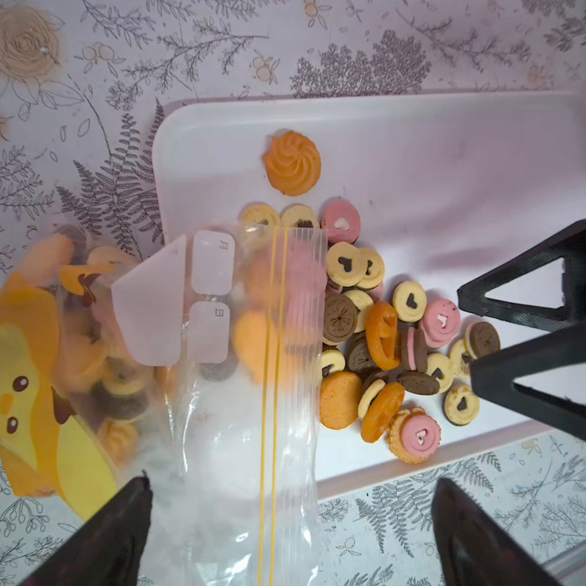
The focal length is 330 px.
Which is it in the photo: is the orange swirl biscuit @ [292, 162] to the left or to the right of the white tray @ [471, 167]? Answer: left
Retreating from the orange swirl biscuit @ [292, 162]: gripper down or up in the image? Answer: down
